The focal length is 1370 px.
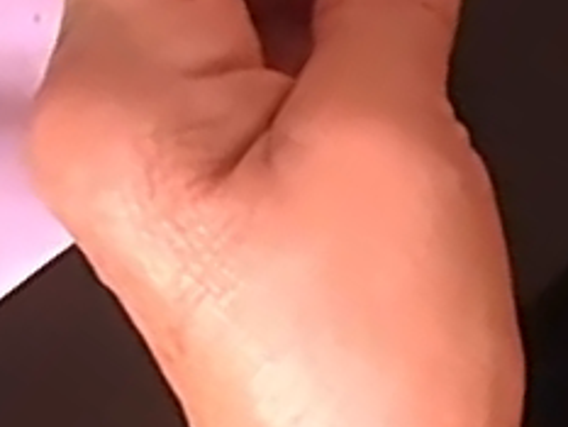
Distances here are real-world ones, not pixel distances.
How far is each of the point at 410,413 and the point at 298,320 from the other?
0.021 m

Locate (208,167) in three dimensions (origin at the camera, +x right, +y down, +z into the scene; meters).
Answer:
(-0.011, -0.007, 0.193)

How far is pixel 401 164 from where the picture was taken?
0.193 meters

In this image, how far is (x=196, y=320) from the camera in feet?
0.652

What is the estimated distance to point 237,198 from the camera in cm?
19.2

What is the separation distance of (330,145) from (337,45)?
2.2 cm

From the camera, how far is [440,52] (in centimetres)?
21.2

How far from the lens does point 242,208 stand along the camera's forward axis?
0.630 feet

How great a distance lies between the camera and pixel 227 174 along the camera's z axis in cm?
19.4

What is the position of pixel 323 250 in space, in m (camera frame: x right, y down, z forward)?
(0.005, 0.005, 0.192)

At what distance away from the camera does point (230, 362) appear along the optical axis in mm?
200

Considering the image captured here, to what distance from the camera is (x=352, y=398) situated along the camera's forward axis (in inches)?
7.70

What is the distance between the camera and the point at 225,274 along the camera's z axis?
19.4 cm

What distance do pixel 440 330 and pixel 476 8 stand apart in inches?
4.42

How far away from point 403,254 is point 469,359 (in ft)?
0.062

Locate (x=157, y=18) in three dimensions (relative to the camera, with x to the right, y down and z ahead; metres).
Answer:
(-0.019, -0.029, 0.201)
